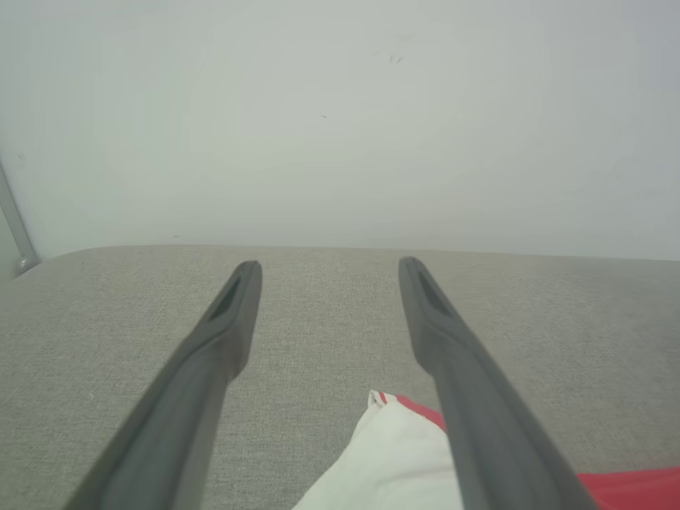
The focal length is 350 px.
The range from the camera to point [287, 96] is 55 cm.
Checking point [635, 397] against point [587, 110], the one with less depth is point [635, 397].
Measured from the camera, the closer of point [573, 283] and point [52, 444] is point [52, 444].
The photo places point [644, 307] at a depth of 39 cm.
